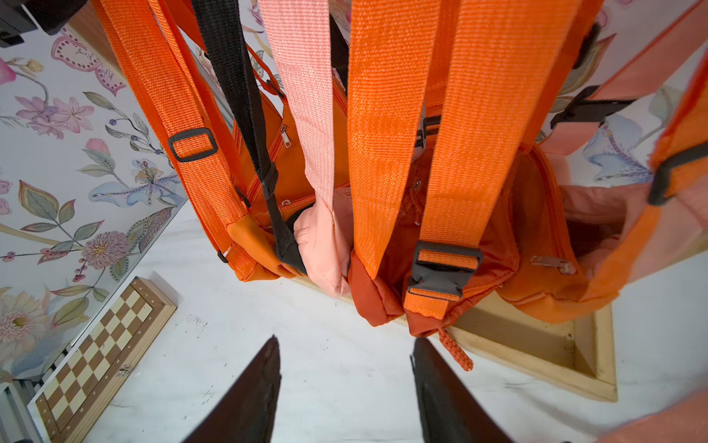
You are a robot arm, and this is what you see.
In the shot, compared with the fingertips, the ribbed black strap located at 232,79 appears higher.
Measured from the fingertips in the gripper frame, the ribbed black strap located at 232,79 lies 7.6 cm to the left, 8.8 cm up and 11.8 cm forward.
